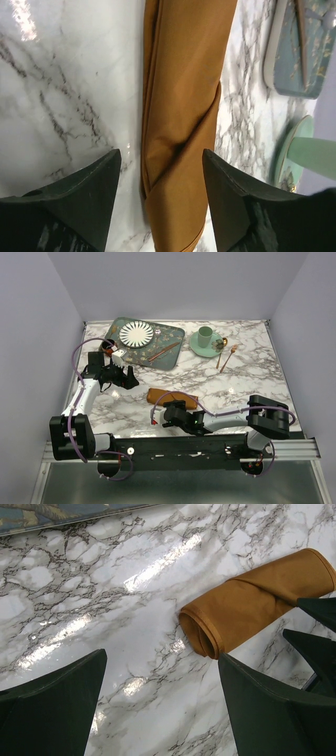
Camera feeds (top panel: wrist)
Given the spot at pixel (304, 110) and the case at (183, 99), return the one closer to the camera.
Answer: case at (183, 99)
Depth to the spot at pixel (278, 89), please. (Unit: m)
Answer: 0.330
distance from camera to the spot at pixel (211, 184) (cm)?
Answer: 12.3
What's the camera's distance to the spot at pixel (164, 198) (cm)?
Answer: 17.2
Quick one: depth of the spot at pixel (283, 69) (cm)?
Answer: 33.0
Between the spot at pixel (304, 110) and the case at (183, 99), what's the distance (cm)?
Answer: 45.1
